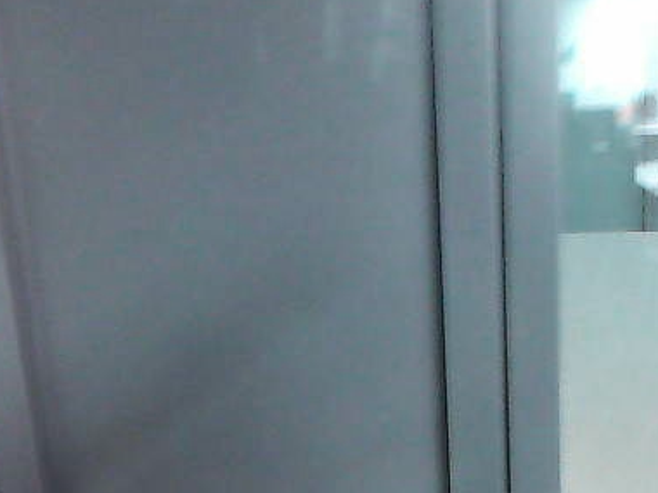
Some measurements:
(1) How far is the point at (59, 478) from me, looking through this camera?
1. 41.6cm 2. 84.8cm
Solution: 1.
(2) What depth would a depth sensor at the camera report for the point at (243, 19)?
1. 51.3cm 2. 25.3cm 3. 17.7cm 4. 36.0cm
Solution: 4.
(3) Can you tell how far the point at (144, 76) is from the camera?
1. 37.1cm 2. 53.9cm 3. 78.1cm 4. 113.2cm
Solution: 1.
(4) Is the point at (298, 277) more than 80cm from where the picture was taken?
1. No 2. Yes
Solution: 1.
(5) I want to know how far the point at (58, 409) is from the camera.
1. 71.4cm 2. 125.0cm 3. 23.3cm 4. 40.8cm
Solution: 4.
